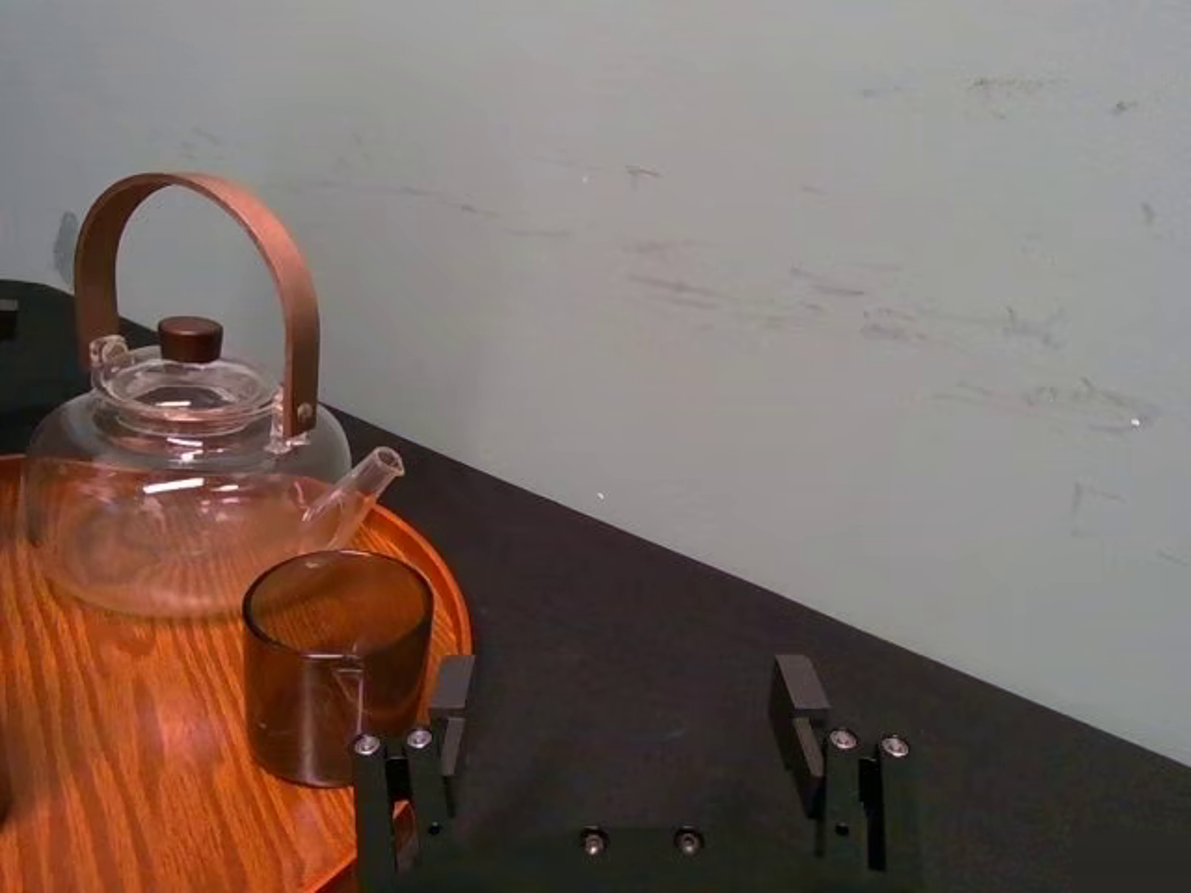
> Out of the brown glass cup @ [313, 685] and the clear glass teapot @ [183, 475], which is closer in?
brown glass cup
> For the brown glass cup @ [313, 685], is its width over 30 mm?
Yep.
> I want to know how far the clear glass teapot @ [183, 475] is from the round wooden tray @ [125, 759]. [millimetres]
111
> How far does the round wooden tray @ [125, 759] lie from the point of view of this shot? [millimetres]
252
